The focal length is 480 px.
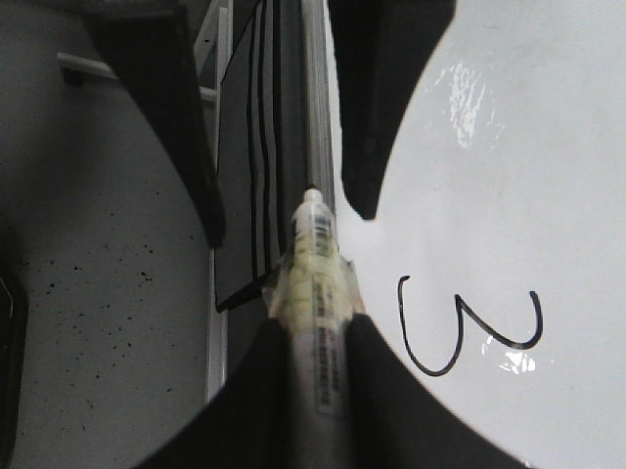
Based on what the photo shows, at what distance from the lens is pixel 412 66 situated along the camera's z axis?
5.17 inches

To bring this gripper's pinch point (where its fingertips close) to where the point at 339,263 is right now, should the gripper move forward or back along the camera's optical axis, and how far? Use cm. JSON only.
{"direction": "forward", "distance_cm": 2.0}

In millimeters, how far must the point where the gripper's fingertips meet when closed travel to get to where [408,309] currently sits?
204

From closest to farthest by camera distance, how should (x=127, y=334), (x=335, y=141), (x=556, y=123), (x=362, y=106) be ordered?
(x=362, y=106) < (x=556, y=123) < (x=335, y=141) < (x=127, y=334)

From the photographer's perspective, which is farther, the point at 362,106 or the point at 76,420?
the point at 76,420

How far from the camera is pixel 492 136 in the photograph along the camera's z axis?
12.44 inches

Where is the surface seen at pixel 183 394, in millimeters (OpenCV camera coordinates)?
(-294, 374, 1060)

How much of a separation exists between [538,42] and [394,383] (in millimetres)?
308

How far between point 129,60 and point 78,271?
106.5cm

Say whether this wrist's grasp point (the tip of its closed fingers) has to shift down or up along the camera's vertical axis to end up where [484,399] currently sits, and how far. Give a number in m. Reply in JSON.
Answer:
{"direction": "down", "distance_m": 0.069}

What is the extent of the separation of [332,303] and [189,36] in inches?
2.82

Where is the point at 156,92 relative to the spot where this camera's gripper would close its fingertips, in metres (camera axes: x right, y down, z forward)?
(-0.040, -0.064, 0.000)

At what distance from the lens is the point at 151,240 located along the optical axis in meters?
1.142

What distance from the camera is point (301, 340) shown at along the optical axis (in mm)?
104

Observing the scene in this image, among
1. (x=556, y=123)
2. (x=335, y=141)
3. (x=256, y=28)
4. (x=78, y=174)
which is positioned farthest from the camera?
(x=78, y=174)

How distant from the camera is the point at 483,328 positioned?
287 mm

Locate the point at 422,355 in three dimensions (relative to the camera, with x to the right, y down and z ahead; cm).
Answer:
(6.5, 8.2, 30.0)

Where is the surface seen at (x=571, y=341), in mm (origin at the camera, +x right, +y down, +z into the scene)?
(139, 64, 265)

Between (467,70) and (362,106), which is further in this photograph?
(467,70)

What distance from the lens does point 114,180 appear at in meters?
1.157

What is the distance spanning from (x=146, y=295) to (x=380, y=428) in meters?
1.106

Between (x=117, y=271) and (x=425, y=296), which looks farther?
(x=117, y=271)

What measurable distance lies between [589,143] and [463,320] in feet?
0.427

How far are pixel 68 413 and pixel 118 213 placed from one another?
43.9 cm

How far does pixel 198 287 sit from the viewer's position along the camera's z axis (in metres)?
1.146

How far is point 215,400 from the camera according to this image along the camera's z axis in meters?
0.079

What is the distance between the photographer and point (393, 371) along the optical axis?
8.8 cm
